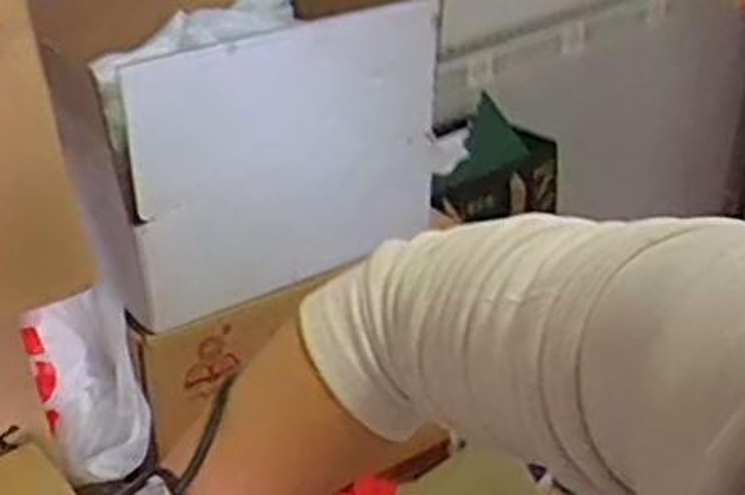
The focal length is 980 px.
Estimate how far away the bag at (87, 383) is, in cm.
96.9
